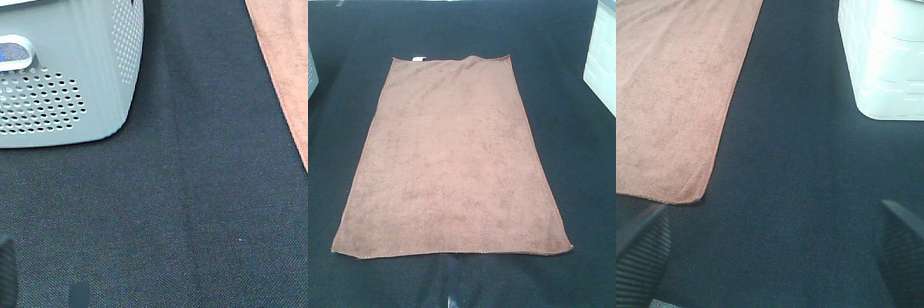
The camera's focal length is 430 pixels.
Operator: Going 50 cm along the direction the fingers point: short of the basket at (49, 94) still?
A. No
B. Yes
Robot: A
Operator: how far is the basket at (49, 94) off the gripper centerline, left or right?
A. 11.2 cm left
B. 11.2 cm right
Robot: A
